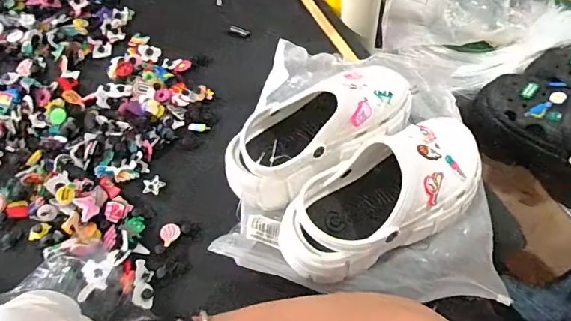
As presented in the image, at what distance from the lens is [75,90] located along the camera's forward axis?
0.64m

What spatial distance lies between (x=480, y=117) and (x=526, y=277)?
263 mm

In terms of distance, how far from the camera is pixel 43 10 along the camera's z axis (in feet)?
2.41

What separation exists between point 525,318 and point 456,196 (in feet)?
1.33

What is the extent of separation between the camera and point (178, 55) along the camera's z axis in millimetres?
682

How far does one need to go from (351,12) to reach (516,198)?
15.61 inches

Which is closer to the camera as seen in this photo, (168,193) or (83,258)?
(83,258)

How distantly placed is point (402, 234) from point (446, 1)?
0.61 m

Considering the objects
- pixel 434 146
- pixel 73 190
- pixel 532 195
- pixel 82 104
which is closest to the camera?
pixel 434 146

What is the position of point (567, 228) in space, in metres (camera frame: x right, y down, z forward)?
(0.419, 0.101, 0.638)

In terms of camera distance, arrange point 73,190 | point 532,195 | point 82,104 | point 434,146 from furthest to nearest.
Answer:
point 532,195 > point 82,104 > point 73,190 > point 434,146

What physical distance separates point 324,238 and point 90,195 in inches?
11.76

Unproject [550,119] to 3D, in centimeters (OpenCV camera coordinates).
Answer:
(39.7, -6.1, 64.5)

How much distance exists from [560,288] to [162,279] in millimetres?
634

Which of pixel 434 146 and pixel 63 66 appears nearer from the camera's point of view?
pixel 434 146

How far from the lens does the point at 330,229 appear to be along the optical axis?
1.481 feet

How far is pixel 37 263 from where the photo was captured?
493 mm

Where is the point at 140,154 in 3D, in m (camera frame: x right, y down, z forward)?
(-0.192, -0.008, 0.570)

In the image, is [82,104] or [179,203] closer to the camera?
[179,203]

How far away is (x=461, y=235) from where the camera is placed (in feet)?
1.66

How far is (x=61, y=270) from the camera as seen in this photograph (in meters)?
0.48

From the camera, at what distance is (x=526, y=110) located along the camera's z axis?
2.174 ft

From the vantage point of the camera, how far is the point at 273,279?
0.50m
